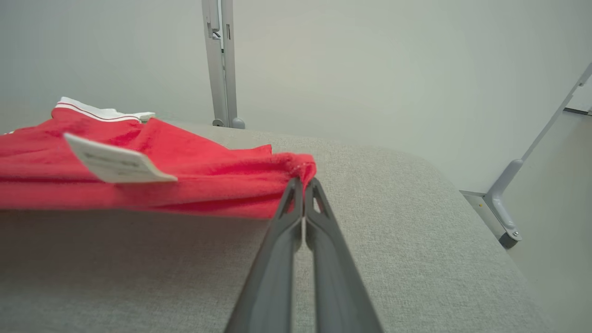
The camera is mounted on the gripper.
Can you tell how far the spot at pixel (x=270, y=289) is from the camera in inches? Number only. 2.3
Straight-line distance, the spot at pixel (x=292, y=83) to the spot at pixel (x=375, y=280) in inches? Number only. 22.9
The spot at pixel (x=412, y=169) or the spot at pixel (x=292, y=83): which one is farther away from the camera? spot at pixel (x=292, y=83)
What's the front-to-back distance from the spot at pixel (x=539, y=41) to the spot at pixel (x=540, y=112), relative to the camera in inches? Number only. 4.0
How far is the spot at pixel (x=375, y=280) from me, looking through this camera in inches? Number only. 8.2
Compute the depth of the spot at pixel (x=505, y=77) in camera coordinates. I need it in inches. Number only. 23.9
